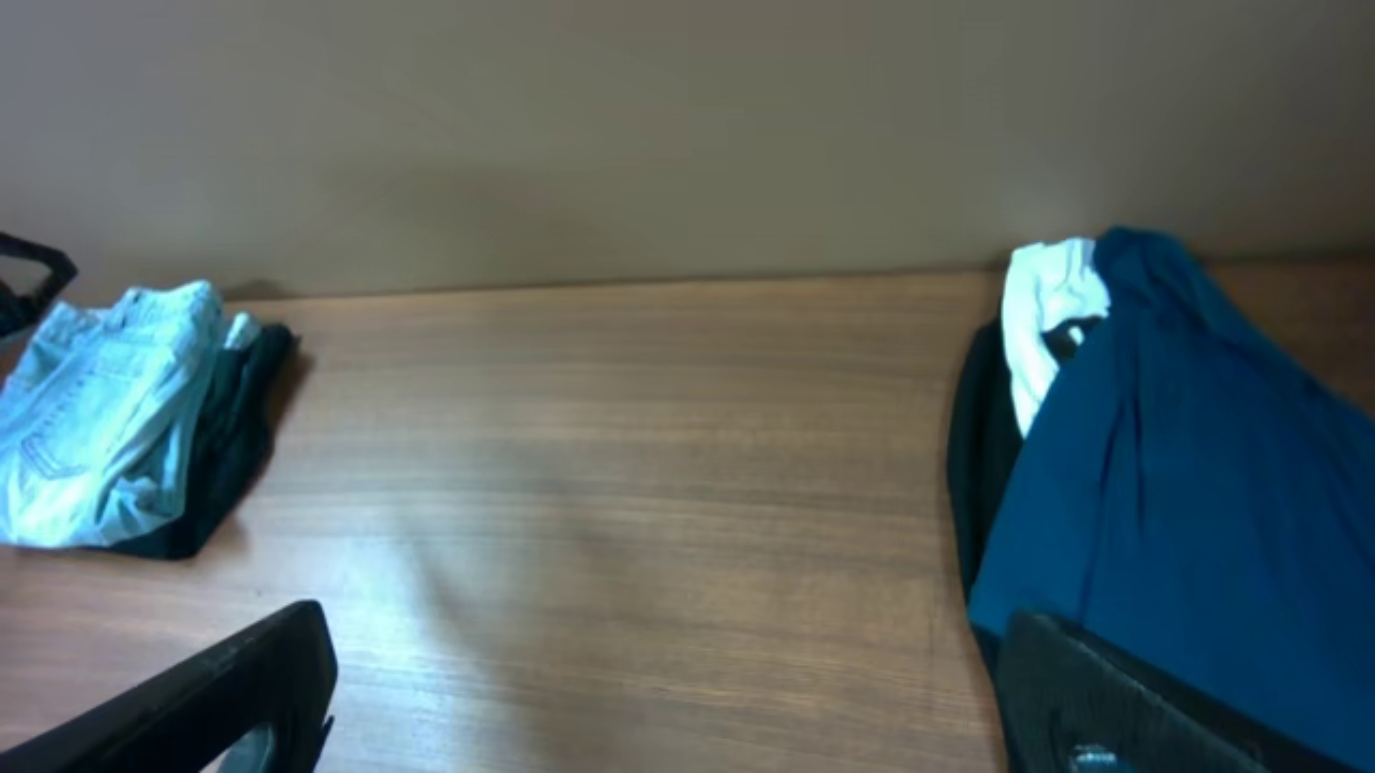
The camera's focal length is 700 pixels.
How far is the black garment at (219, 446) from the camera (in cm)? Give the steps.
True span ≈ 24.8 cm
Endpoints: (159, 557), (285, 329)
Apparent span = √((285 − 159)² + (557 − 329)²) = 260 px
Depth = focal length × true span ÷ apparent span = 700 × 24.8 ÷ 260 = 66.8 cm
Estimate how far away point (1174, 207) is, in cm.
54.9
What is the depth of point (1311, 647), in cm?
40.8
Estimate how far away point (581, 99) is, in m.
0.514
